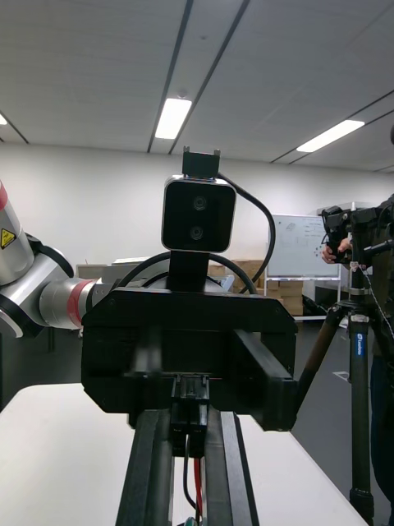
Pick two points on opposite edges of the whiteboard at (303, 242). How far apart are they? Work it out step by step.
Actual span ≈ 94.4 cm
Opposite edges: (303, 276), (304, 215)
Span in the image = √((304 - 303)² + (276 - 215)²) = 61 px
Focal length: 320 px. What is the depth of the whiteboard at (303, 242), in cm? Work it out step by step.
Depth = focal length · actual span / span in the image = 320 · 94.4 / 61 = 495.2 cm
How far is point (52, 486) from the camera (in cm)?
58.3
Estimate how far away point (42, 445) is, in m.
0.706
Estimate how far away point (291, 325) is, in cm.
17.5
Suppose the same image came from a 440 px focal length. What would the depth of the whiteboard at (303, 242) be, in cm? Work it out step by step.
Depth = focal length · actual span / span in the image = 440 · 94.4 / 61 = 680.9 cm
